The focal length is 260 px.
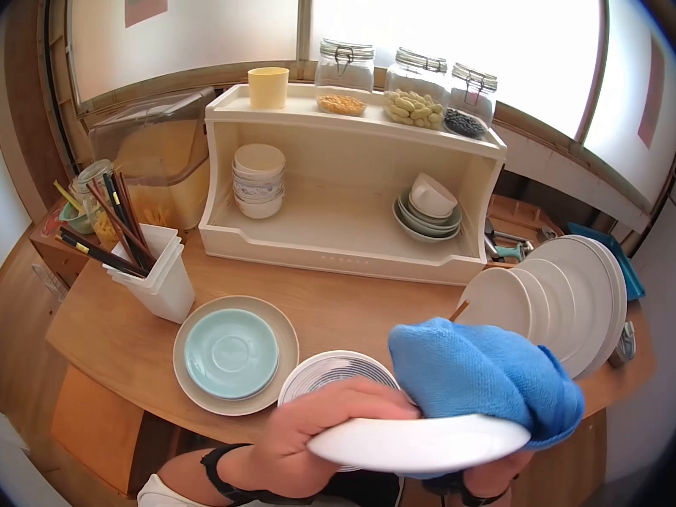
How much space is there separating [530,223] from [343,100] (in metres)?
0.66

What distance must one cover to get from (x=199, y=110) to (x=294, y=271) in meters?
0.41

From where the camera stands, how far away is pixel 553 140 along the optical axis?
505mm

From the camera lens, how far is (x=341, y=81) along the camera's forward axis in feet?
1.24

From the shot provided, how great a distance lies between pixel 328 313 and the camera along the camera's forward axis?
0.43 meters

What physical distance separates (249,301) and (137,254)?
0.660 ft

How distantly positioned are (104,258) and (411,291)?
0.50 metres

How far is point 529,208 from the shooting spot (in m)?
0.69

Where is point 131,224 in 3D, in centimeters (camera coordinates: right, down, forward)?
(-31.1, -4.4, 30.2)

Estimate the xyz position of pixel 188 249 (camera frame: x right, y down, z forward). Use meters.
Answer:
(-0.324, -0.009, 0.503)

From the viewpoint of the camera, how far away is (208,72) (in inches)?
18.32

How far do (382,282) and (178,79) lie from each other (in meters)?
0.70

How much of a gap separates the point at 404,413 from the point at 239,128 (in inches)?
25.33

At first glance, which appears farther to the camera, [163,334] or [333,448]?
[163,334]

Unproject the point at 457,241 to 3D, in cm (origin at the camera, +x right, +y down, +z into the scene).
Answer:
(27.6, -2.8, 55.7)

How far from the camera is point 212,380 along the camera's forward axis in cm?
30.8

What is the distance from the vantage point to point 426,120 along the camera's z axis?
402 mm

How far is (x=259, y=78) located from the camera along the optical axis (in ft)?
1.20

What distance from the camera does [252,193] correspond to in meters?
0.49
